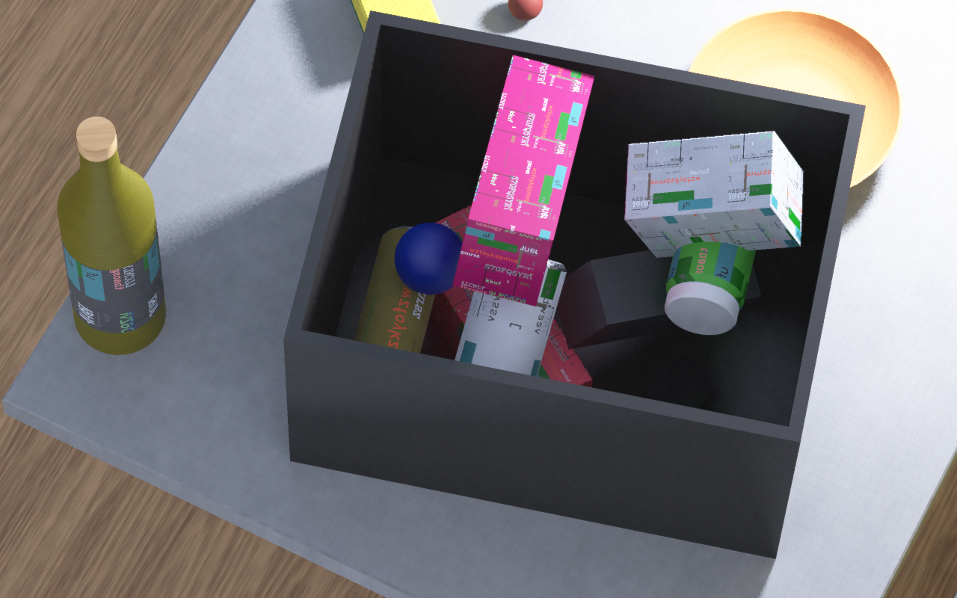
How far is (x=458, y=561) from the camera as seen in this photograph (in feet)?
10.609

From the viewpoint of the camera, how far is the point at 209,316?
3.330m

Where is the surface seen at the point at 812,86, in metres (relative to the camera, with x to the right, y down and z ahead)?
(0.284, -0.181, 3.436)

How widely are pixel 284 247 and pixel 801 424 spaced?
0.528 metres

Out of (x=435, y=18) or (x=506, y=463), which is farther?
(x=435, y=18)

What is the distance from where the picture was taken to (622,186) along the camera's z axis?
132.05 inches

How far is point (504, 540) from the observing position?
3.243 m

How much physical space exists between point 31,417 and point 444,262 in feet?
1.263

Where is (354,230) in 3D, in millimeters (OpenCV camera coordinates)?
(-102, -56, 3304)

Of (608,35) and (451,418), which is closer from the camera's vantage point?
(451,418)

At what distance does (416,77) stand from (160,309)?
11.14 inches

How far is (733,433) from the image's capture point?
3055 mm

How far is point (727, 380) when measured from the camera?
3309 millimetres

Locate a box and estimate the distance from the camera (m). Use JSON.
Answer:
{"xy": [715, 193], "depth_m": 3.110}

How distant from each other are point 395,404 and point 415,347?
0.066m

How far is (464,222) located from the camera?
329.0 centimetres

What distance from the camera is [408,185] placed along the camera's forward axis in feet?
11.110
